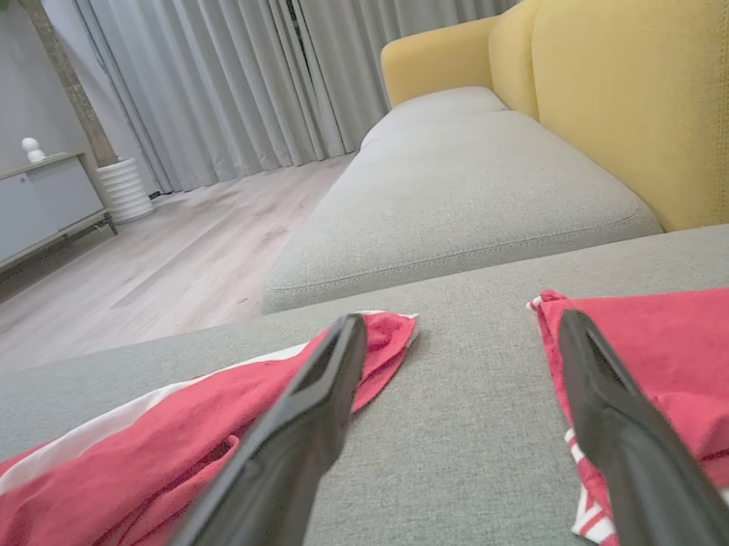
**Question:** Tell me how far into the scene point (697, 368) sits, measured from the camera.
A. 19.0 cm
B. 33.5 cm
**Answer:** A. 19.0 cm

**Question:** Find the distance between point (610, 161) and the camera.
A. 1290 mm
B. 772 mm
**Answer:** B. 772 mm

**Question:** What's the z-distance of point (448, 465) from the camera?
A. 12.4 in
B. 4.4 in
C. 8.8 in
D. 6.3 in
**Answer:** C. 8.8 in

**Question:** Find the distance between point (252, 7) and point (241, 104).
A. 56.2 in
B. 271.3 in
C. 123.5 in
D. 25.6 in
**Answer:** D. 25.6 in

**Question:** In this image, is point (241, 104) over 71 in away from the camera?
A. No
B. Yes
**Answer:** B. Yes

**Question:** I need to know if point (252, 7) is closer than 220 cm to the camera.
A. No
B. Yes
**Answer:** A. No

